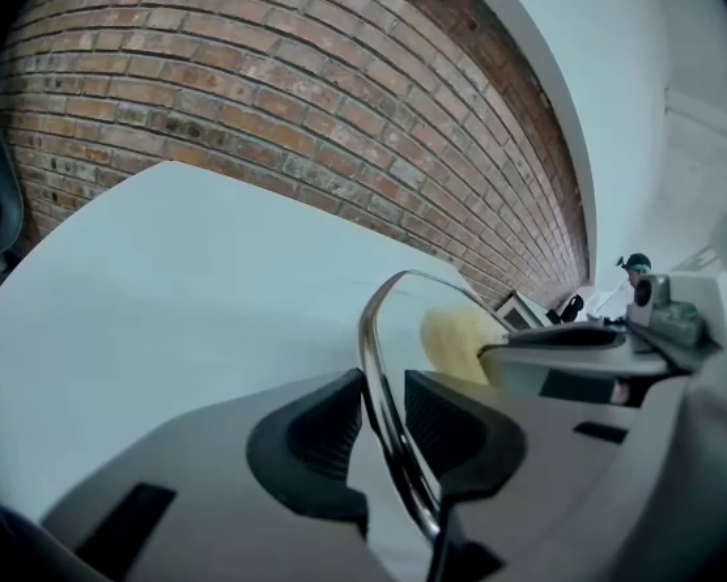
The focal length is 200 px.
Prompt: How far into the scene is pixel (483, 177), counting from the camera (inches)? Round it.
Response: 21 inches or so.

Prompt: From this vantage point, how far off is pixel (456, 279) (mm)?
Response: It's roughly 564 millimeters from the lens.

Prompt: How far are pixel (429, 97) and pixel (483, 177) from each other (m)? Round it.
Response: Around 0.33 meters, point to point.

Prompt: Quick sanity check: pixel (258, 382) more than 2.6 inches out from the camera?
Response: Yep.

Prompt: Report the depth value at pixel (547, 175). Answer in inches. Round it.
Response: It's about 22 inches away.

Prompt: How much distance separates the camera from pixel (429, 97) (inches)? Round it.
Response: Approximately 14 inches.

